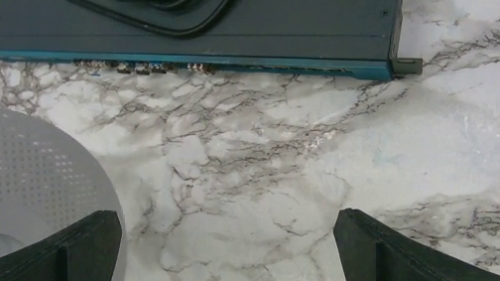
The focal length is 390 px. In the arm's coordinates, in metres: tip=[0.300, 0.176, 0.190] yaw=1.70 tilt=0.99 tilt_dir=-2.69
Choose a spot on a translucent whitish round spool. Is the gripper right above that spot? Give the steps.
Translucent whitish round spool: pixel (7, 177)
Spot straight below the gripper: (332, 201)
Offset right in the image ≈ -0.155 m
Offset up in the image ≈ 0.020 m
Image right, in the arm's axes = (cos(yaw), sin(yaw)) = (cos(1.70), sin(1.70)) = (-0.129, 0.992)
Image up, in the arm's axes = (-sin(yaw), cos(yaw)) = (-0.992, -0.129)
Move = offset right × image right + offset up × image up = -0.155 × (-0.129, 0.992) + 0.020 × (-0.992, -0.129) = (0.000, -0.156) m
New position = tip + move = (0.300, 0.176) + (0.000, -0.156) = (0.300, 0.020) m
Length of the move = √(0.000² + (-0.156)²) = 0.156 m
Lined up (within 0.02 m)? 0.156 ≥ 0.02, so no
